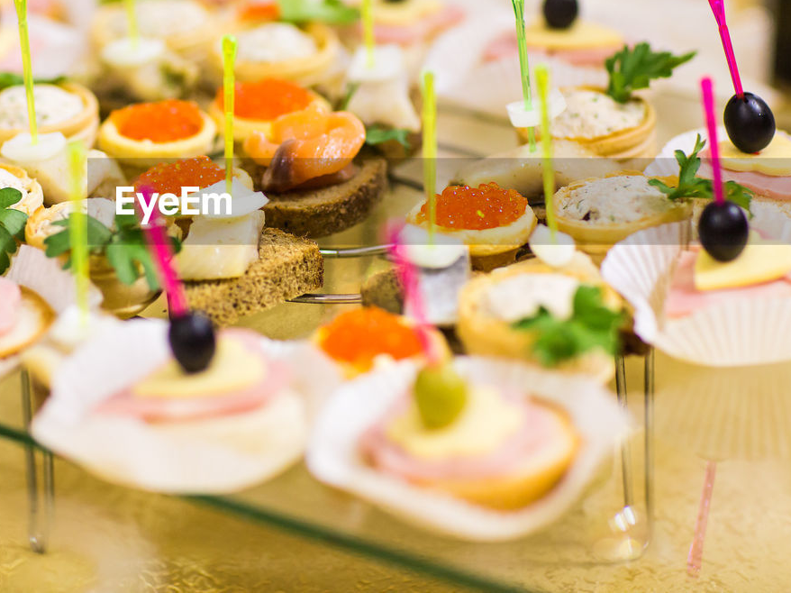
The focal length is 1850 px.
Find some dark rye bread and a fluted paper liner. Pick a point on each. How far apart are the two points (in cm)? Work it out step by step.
Dark rye bread: pixel (261, 279), depth: about 63.3 cm
Fluted paper liner: pixel (448, 506), depth: about 52.4 cm
Gap in the image plane: about 8.0 cm
Depth gap = 63.3 - 52.4 = 10.9 cm
Total distance = sqrt(gap in the image plane^2 + depth gap^2) = sqrt(8.0^2 + 10.9^2) = 13.5 cm
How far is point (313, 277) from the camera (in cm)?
65.1
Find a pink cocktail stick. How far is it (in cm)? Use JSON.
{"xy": [412, 292], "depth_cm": 59.5}
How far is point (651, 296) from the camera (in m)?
0.599
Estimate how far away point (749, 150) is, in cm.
64.5
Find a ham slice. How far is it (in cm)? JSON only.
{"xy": [468, 464], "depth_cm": 52.7}
